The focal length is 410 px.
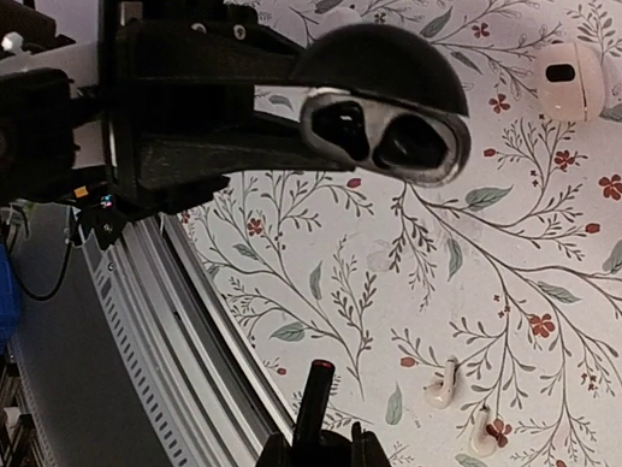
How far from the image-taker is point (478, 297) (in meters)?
0.241

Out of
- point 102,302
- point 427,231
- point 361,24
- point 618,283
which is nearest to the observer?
point 361,24

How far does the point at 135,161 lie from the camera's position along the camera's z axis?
139mm

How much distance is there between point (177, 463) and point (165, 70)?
38.5 centimetres

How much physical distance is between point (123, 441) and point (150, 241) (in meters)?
0.245

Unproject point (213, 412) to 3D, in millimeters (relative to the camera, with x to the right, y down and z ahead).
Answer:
(-90, 163, 344)

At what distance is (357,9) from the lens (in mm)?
319

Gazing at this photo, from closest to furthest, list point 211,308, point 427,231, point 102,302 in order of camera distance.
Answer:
point 427,231 → point 211,308 → point 102,302

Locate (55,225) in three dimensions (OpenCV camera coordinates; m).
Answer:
(-0.405, -0.014, 0.567)

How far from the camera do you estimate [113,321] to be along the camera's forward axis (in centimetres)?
44.2

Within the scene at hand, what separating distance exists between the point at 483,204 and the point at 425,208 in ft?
0.130

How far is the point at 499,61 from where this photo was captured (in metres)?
0.249

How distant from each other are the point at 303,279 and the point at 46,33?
241mm

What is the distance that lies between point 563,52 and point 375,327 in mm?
222

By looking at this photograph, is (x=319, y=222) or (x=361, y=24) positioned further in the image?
(x=319, y=222)

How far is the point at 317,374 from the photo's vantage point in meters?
0.092

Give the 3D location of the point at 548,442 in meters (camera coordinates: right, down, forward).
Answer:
(0.146, 0.129, 0.202)

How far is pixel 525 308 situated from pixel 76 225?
1.812ft

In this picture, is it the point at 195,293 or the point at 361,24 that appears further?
the point at 195,293

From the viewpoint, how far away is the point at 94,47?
0.443 ft

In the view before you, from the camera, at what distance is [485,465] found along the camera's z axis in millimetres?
219

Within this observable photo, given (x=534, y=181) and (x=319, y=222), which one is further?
(x=319, y=222)

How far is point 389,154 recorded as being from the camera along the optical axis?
3.90 inches
